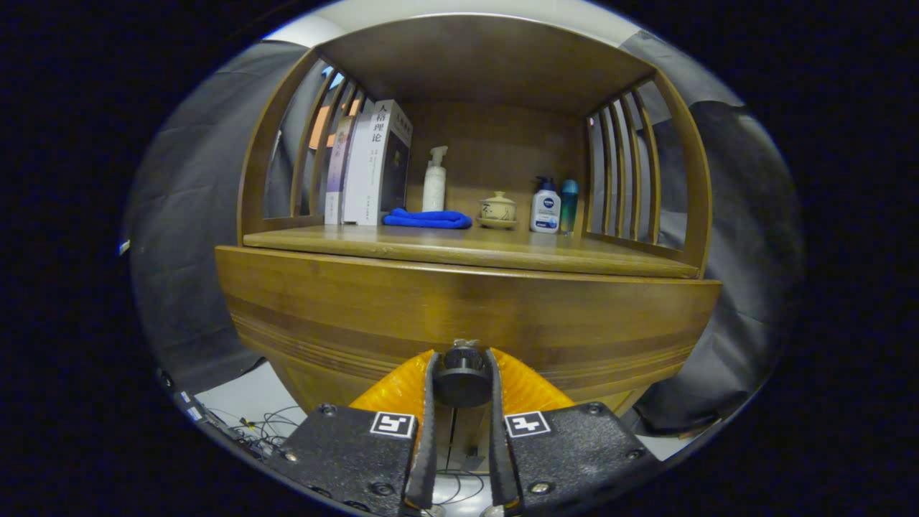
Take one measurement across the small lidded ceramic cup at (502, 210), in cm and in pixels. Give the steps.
Actual size: about 7.8 cm
Edge pixels: (480, 209), (516, 211)
Size in pixels = sqrt((516 - 480)^2 + (211 - 209)^2) = 36 px
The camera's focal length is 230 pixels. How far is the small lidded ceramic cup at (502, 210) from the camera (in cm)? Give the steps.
Distance = focal length * actual size / size in pixels = 230 * 7.8 / 36 = 49.8 cm
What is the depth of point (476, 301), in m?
0.138
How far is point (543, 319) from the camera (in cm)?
14.0
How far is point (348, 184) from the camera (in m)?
0.340
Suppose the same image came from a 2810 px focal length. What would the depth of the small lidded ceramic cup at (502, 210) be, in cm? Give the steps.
Distance = focal length * actual size / size in pixels = 2810 * 7.8 / 36 = 608.8 cm
